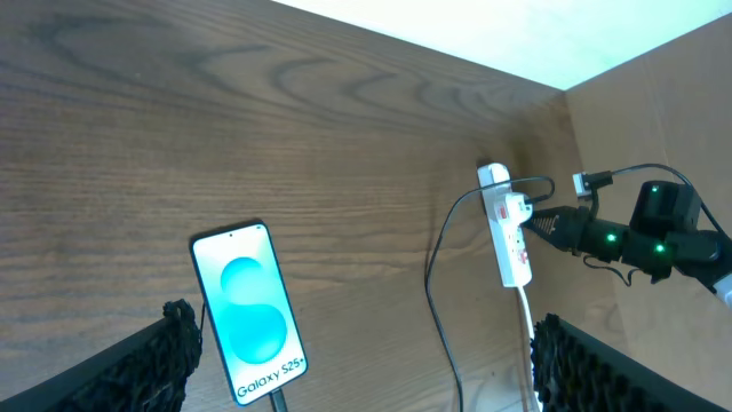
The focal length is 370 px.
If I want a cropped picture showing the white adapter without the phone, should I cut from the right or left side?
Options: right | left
left
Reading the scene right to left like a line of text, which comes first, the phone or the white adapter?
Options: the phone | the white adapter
the white adapter
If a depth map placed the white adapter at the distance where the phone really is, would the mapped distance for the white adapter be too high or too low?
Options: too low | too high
too low
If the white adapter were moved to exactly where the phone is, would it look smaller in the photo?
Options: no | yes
no
